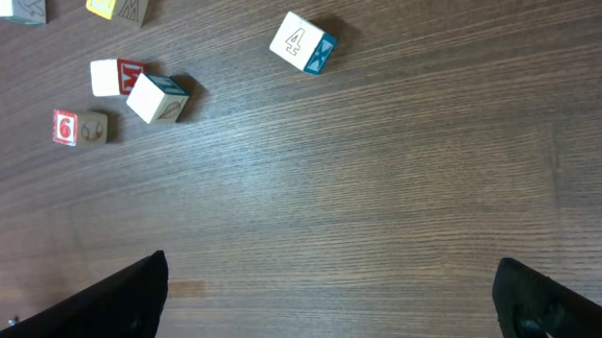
Query: In the real world, how wide is the block at column 303, row 44?
Result: ~4.0 centimeters.
Query: What's the depth of the block at column 303, row 44 in this frame?
Result: ~22.8 centimeters.
